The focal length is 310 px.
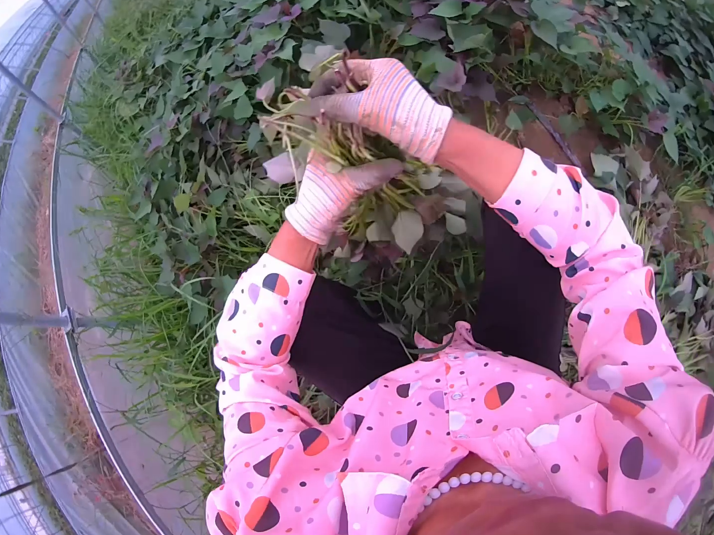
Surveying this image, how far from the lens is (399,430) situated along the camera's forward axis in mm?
256

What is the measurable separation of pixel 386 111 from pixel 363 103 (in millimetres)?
21

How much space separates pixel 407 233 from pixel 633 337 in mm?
332

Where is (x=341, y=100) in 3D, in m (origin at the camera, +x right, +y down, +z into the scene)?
(-0.015, -0.144, 0.235)

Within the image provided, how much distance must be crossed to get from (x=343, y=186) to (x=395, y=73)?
12.3cm

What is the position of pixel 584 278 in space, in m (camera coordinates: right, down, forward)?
(0.222, 0.012, 0.239)

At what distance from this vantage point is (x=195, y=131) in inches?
28.96

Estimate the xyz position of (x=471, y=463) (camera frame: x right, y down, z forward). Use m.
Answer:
(0.081, 0.143, 0.177)

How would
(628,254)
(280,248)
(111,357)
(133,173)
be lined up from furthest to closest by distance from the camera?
(133,173), (111,357), (280,248), (628,254)

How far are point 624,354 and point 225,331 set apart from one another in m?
0.408

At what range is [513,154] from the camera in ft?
0.787

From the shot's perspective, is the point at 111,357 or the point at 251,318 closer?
the point at 251,318

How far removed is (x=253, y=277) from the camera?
0.342 metres

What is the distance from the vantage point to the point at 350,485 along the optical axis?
0.173 m

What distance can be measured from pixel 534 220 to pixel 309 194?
22.8 cm

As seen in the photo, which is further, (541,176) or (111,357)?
(111,357)

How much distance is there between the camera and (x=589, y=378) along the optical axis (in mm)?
184

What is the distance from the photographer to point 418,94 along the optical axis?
0.756 ft

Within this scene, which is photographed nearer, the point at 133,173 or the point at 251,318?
the point at 251,318

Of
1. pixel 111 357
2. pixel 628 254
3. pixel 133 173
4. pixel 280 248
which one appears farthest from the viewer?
pixel 133 173

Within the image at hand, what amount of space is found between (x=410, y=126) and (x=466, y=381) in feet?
0.839

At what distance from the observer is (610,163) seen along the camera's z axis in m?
0.583

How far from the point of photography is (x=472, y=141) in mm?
241
